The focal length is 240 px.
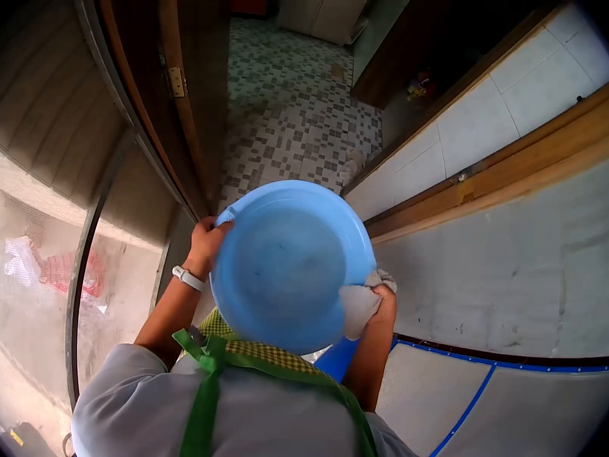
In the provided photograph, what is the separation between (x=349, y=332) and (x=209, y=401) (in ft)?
1.137

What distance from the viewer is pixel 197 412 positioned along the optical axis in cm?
14.3

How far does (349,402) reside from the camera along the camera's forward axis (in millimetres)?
237

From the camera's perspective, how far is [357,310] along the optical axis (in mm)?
457

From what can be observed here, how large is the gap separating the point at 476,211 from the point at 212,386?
64.4 cm

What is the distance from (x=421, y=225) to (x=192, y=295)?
2.137 feet

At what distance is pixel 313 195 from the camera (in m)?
0.544

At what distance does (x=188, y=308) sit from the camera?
0.341m

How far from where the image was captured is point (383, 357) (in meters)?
0.378

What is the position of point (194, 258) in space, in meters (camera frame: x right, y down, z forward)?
(-0.180, 0.049, 0.351)

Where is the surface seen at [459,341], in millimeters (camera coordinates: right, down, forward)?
(387, 275, 436)

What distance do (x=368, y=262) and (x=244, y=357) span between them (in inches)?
14.60

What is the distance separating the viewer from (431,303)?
0.591 meters

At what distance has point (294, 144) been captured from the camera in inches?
61.91

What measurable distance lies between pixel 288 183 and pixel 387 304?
34.0cm

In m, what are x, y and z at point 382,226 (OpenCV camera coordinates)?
(0.307, -0.007, 0.884)

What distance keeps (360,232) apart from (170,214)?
2.067 ft

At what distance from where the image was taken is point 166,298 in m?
0.322
